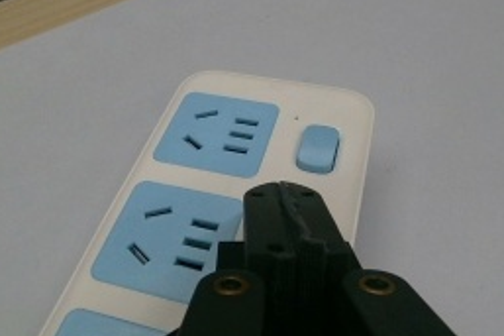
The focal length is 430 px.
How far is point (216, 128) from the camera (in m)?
0.140
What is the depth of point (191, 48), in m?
0.218
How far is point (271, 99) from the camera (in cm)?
14.7
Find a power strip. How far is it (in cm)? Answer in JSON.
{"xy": [250, 132], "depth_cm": 13.8}
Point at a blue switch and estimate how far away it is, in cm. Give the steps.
Pixel: (320, 136)
Opposite edges: (300, 145), (335, 152)
Size in the image = √((335 − 300)² + (152 − 145)²) = 36 px
Actual size ≈ 1.1 cm
Distance = focal length × actual size ÷ size in the image = 430 × 1.1 ÷ 36 = 13.1 cm
